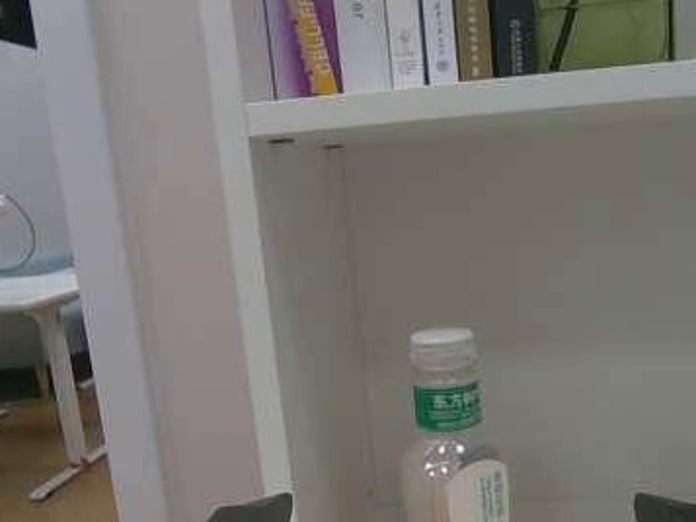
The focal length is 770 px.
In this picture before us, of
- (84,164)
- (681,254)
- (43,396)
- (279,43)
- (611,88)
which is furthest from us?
(43,396)

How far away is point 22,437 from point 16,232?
141.8 cm

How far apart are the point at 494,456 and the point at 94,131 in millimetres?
465

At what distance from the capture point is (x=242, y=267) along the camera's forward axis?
17.49 inches

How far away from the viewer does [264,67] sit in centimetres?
47.3

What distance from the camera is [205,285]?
71.9 centimetres

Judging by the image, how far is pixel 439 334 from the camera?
1.512 feet

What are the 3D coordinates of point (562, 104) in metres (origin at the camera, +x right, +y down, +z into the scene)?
(0.112, -0.082, 0.400)

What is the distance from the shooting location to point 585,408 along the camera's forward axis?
64.9 centimetres

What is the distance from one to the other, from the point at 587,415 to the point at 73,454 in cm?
275.5

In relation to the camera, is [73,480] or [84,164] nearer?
[84,164]

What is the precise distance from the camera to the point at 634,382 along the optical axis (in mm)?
638

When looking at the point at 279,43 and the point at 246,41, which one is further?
the point at 279,43

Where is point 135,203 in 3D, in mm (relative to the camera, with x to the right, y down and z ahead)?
(-191, -51, 724)

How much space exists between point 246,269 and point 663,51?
300 mm

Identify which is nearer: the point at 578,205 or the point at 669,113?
the point at 669,113

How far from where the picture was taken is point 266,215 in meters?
0.453

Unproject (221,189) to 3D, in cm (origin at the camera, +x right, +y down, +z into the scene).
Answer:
(-11.1, -6.2, 70.4)

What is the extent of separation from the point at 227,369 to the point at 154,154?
0.668ft

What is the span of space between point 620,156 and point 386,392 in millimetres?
285

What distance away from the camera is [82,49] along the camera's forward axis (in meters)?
0.706

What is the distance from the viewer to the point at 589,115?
0.476 m

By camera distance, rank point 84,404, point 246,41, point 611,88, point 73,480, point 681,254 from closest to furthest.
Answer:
point 611,88, point 246,41, point 681,254, point 73,480, point 84,404
